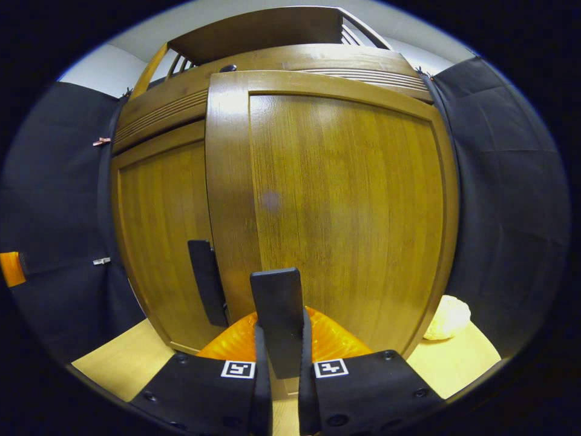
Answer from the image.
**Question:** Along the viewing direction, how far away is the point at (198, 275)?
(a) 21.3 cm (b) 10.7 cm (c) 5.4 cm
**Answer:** (a)

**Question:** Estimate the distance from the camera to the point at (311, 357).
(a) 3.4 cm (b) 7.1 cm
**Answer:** (b)

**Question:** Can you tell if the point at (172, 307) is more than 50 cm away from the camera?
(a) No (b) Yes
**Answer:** (a)

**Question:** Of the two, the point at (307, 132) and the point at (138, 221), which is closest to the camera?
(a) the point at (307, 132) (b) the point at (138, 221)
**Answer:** (a)

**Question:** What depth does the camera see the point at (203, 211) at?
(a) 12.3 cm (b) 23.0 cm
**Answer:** (b)

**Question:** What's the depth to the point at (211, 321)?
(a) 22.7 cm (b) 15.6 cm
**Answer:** (a)

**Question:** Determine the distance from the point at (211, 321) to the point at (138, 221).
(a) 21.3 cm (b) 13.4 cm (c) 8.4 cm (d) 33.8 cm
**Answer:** (a)

